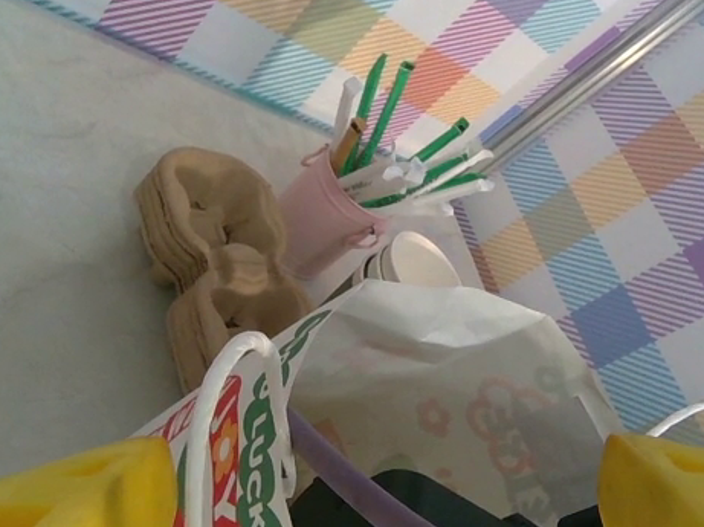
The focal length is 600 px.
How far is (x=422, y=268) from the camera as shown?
50.6cm

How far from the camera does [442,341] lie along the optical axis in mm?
259

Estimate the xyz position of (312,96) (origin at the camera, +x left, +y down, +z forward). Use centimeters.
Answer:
(5.2, -21.9, 78.6)

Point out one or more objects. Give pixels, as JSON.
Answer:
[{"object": "white bag handle", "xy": [197, 466]}]

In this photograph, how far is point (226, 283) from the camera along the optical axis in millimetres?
433

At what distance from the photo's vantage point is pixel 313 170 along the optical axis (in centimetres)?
55.7

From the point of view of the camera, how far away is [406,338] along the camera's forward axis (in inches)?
9.96

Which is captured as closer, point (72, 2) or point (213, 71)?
point (72, 2)

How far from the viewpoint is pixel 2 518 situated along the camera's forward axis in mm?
74

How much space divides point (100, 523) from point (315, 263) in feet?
1.723

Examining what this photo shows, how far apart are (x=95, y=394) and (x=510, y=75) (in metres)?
0.699

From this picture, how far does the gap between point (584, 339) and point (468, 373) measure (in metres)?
0.624

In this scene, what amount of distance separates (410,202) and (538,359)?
299 millimetres

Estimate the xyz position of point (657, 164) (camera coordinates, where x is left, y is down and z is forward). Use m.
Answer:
(-0.422, -0.137, 0.800)

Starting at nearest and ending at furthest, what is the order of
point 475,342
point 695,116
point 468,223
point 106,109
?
point 475,342 < point 106,109 < point 695,116 < point 468,223

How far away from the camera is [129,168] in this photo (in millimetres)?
533

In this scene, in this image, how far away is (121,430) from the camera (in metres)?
0.407

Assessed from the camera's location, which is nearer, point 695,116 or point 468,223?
point 695,116
